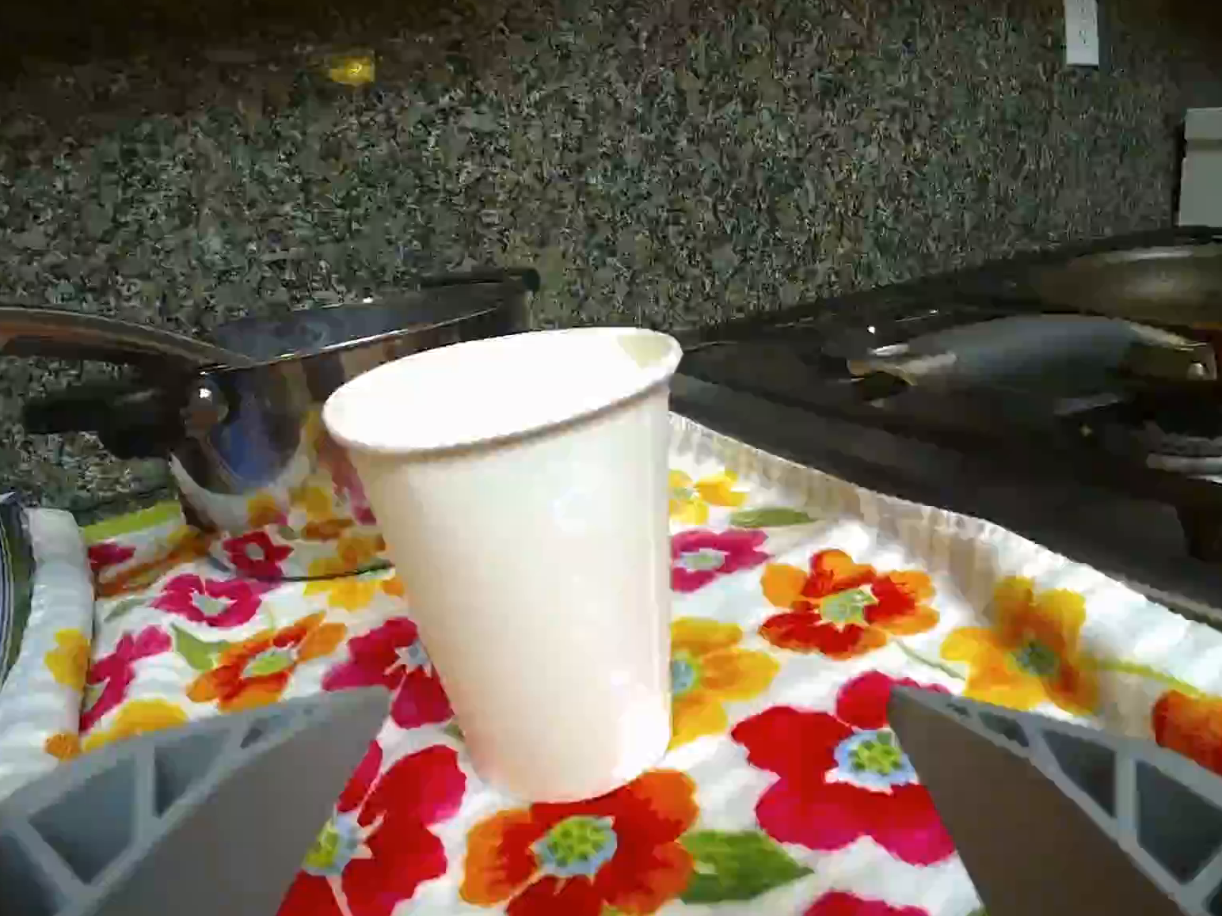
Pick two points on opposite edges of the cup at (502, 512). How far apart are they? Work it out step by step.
Physical size: about 12.3 cm
Endpoints: (502, 336), (502, 788)
Size in the image = 788 - 336 = 452 px
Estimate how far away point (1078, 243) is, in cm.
94.5
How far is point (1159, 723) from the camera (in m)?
0.171
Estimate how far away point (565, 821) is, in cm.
18.9
